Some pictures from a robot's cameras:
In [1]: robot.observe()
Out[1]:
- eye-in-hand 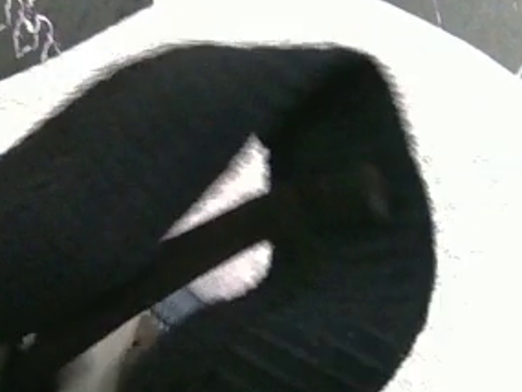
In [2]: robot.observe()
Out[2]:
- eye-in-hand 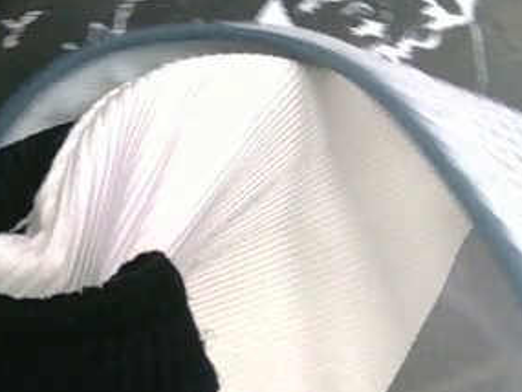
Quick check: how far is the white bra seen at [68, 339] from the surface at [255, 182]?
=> 49mm
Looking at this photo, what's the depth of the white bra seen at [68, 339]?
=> 91mm
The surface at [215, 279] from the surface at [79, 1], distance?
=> 171mm
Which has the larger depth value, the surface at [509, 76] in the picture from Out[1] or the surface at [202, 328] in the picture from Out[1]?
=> the surface at [509, 76] in the picture from Out[1]
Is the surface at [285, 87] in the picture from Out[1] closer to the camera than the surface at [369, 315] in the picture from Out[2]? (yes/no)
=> yes
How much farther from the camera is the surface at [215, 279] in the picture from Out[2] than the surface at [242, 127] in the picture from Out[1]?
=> 49mm
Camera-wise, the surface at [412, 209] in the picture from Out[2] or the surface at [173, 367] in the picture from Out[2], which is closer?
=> the surface at [173, 367] in the picture from Out[2]
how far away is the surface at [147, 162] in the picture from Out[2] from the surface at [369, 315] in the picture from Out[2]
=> 67mm
